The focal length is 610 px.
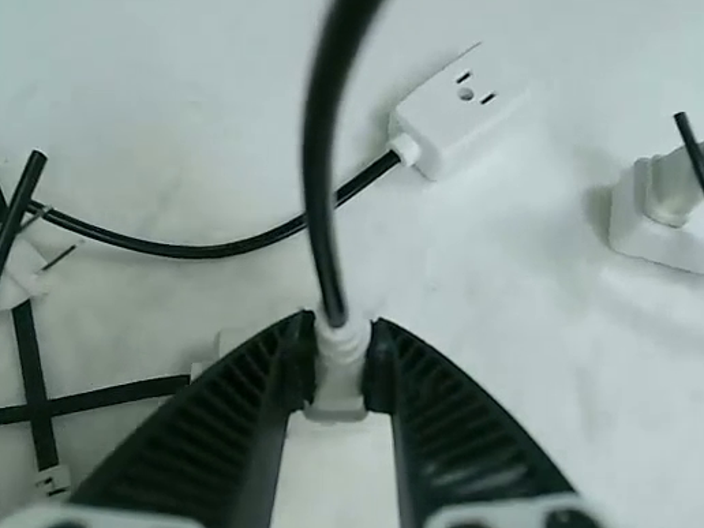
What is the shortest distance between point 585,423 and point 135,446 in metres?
0.146

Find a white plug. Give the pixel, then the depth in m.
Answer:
(682, 178), 0.191 m

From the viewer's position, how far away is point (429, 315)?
20.1cm

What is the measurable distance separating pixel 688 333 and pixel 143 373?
0.583 ft

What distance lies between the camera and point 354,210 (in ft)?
0.708

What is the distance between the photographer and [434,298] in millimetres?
204

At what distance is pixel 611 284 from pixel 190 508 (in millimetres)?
174

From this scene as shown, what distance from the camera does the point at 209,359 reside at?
0.188 meters

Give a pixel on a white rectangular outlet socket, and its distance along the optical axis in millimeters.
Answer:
[460, 111], 219 millimeters

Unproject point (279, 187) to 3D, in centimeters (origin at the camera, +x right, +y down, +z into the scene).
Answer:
(-2.6, -2.7, 21.7)

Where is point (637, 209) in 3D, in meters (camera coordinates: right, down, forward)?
(0.096, -0.018, 0.205)

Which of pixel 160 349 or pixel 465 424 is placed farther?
pixel 160 349

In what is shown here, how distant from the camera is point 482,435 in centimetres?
9.6

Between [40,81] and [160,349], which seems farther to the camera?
[40,81]

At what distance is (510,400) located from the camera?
0.631ft

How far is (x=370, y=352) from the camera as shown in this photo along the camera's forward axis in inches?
4.92

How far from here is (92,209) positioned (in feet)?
0.676

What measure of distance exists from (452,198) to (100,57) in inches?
5.59

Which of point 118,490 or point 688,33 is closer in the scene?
point 118,490
